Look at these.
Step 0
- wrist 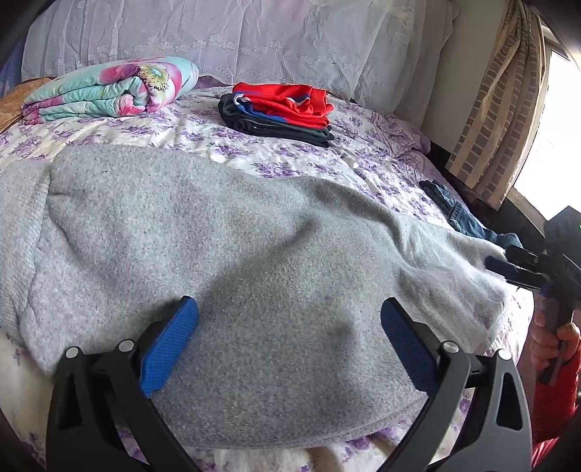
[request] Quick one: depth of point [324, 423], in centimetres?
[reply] It's about 7.6 centimeters away.
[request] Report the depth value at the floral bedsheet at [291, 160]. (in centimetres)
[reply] It's roughly 34.8 centimeters from the lens.
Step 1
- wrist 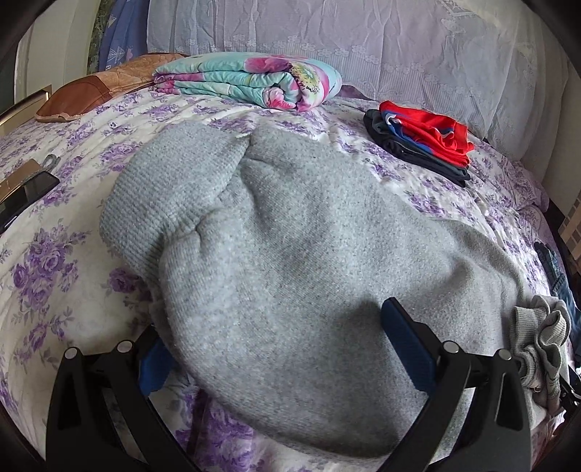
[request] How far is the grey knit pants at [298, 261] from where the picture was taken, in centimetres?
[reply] 9.3 centimeters, roughly.
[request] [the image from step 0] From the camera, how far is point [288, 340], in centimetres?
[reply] About 10.3 centimeters.
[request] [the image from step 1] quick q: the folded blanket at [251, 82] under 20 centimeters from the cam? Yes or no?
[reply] no
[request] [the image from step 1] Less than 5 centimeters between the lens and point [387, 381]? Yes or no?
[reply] no
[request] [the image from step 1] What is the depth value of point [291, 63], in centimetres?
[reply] 34.2 centimeters or so.
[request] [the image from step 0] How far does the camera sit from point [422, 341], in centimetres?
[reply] Maybe 6.9 centimeters.
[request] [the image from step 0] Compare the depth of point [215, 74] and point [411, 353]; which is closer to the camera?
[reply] That's point [411, 353].
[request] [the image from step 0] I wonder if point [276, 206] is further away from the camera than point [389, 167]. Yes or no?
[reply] no
